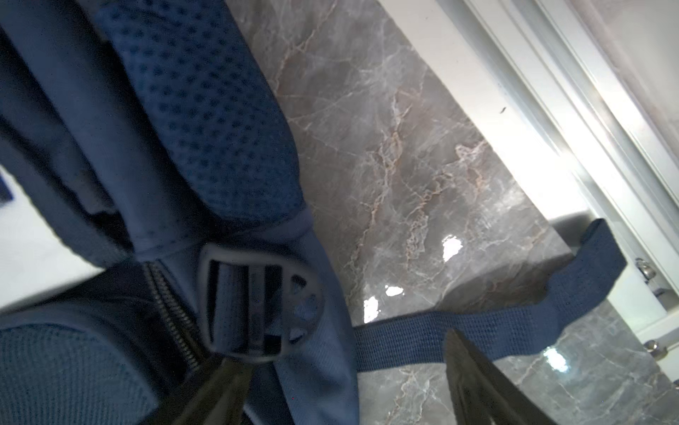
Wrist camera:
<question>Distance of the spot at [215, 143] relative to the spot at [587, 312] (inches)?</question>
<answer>Approximately 6.5 in.</answer>
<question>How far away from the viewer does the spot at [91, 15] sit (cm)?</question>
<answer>Approximately 6.6 cm.</answer>
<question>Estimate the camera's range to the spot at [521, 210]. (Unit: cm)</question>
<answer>Approximately 10.4 cm.</answer>
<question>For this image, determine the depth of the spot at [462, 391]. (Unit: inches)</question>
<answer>Approximately 3.4 in.</answer>
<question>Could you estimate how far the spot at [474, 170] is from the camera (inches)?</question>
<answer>Approximately 4.0 in.</answer>
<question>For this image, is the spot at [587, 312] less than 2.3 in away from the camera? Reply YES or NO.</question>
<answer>NO.</answer>
